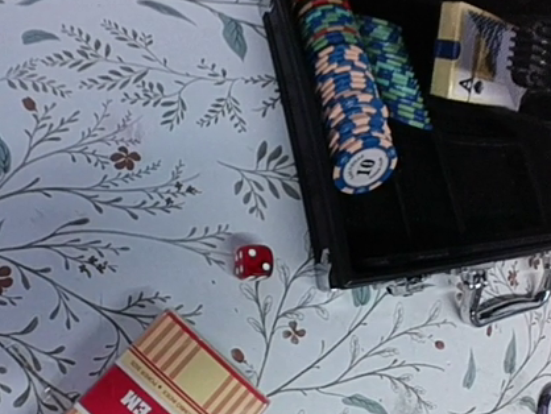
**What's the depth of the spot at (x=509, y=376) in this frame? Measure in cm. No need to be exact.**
28 centimetres

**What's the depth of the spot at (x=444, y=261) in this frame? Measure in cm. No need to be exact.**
24 centimetres

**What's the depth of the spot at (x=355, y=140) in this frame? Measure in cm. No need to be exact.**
24 centimetres

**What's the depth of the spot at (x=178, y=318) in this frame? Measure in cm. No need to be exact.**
19 centimetres

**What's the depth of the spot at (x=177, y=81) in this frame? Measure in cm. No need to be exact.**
25 centimetres

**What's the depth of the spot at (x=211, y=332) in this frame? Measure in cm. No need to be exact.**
21 centimetres

